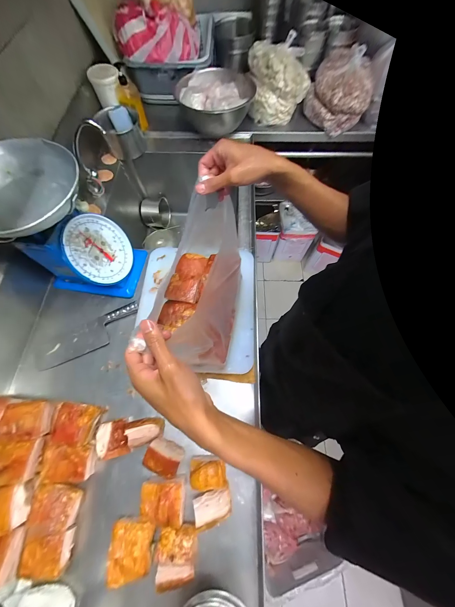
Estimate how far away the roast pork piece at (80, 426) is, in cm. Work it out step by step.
Edges: (49, 439), (105, 409)
Real size ≈ 15.6 cm
Size in pixels = √((105 - 49)² + (439 - 409)²) = 64 px
Focal length ≈ 220 px
Distance from the camera = focal length · real size / size in pixels = 220 · 15.6 / 64 = 53.6 cm
